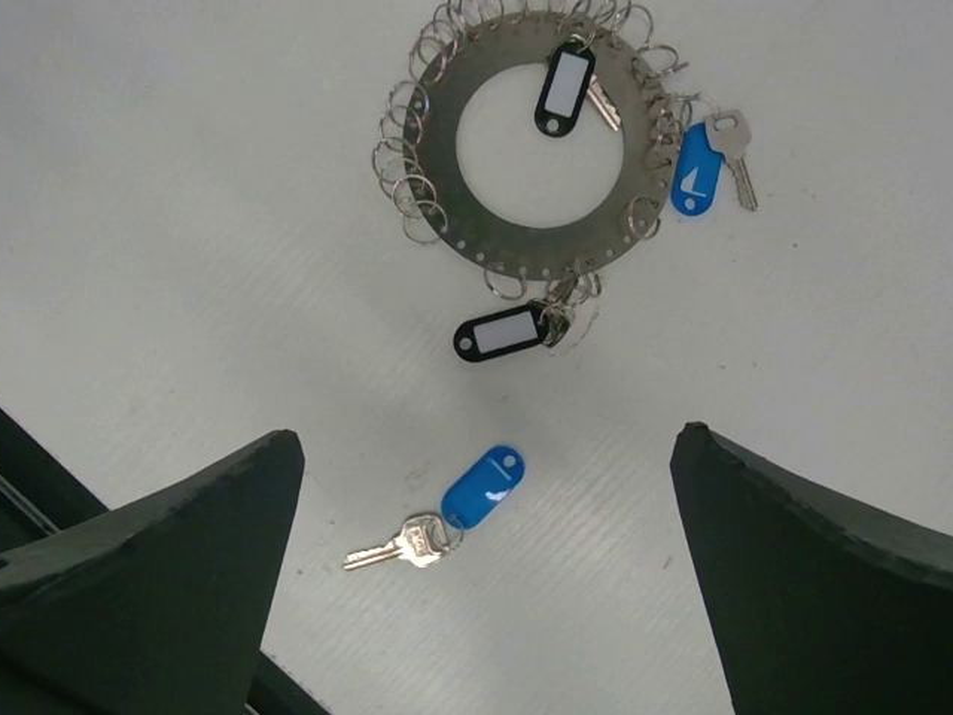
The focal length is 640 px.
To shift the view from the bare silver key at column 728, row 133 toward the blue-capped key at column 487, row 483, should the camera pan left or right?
left

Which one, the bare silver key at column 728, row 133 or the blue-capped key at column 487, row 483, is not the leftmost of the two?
the bare silver key

